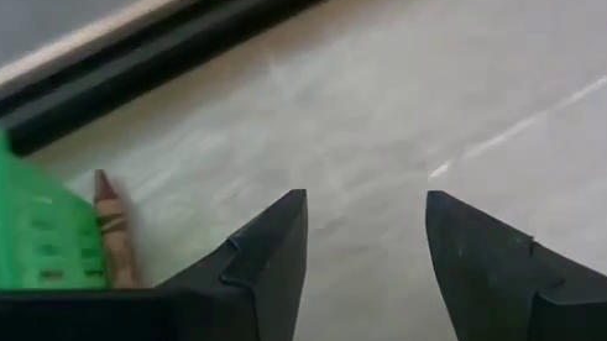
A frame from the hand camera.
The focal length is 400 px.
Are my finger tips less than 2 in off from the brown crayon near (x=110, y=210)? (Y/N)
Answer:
N
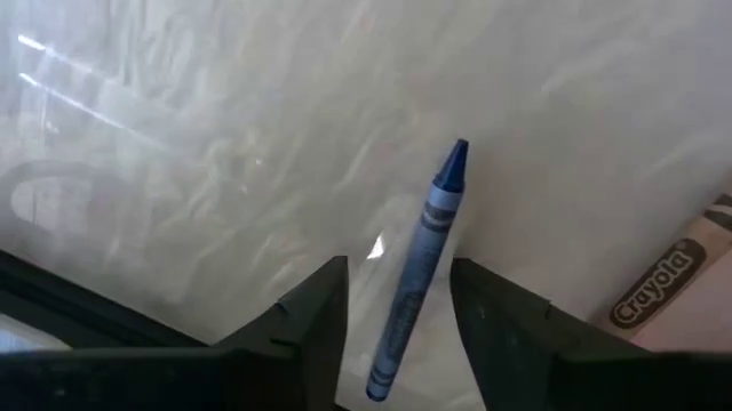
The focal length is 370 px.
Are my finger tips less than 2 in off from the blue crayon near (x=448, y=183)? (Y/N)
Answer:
Y
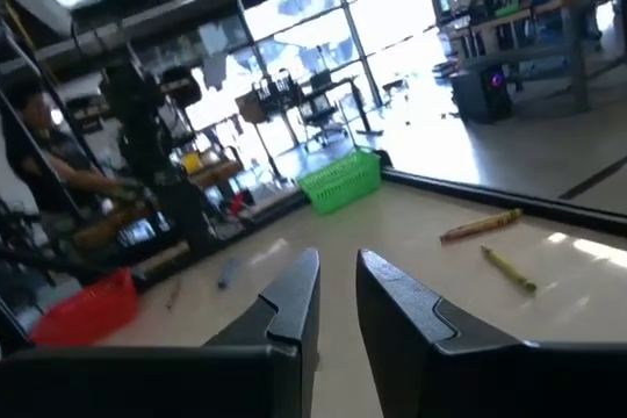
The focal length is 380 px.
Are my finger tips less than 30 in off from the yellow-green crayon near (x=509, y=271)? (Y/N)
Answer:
Y
